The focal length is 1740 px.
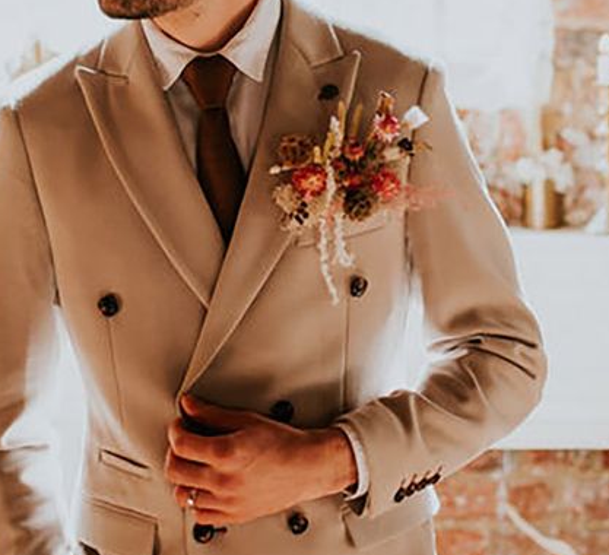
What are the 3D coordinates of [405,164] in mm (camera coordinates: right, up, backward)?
(115, 129, -1998)

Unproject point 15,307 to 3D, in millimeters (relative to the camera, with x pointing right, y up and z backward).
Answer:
(-340, -35, -2038)

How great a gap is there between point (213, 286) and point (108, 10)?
33cm

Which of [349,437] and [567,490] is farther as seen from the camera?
[567,490]

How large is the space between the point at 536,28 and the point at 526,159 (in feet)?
0.86

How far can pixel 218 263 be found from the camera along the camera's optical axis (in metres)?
1.97

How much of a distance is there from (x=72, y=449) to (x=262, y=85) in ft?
4.40

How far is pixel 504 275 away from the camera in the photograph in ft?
6.70

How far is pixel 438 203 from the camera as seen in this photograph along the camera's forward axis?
2011 mm

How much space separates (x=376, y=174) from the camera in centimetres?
195

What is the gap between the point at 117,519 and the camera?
6.62ft

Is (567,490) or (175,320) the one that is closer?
(175,320)

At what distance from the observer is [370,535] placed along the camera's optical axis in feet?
6.58

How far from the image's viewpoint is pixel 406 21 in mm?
3337

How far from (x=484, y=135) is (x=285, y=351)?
1.42m

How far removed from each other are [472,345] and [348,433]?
0.68 feet

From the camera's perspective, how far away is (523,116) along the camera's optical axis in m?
3.31

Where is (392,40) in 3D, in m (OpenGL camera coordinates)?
(0.11, 0.29, -2.11)

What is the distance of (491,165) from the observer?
3311mm

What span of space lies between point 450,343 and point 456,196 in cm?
18
